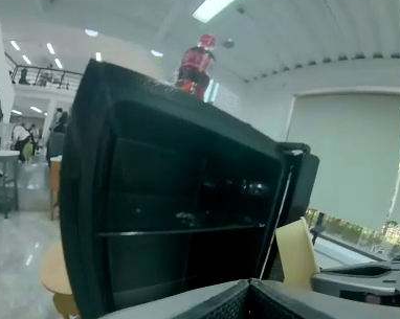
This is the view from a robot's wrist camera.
From where the camera is, is the container at 296,253 the more distant one compared to the point at 350,85? Format: JSON
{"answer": false}

The point at 247,108 farther than the point at 328,102 by, in m? Format: JSON
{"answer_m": 1.22}

Based on this photo, what's the distance between the point at 352,181 and the container at 296,253, in m? Format: JSON
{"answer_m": 2.12}

Range to the point at 352,181, in m? Format: JSON
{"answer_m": 1.38}

Relative to the camera, is the point at 358,179 nearer than the point at 301,257? Format: JSON
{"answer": false}

